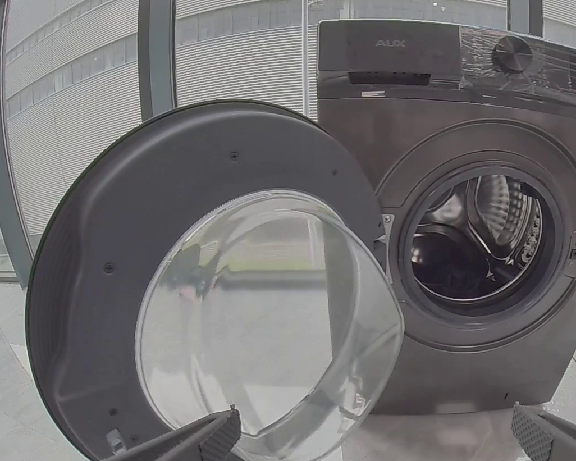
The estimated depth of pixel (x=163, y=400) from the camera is nine inches.
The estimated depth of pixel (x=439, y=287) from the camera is twenty-four inches.
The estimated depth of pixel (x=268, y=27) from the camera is forty-three inches.
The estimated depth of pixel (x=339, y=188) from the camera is thirteen inches.
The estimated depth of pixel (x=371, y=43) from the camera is fifteen inches.
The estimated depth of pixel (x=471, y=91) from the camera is fourteen inches.
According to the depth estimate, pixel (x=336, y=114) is seventeen inches from the camera.
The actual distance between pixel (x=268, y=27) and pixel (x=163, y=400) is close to fifty-one inches.
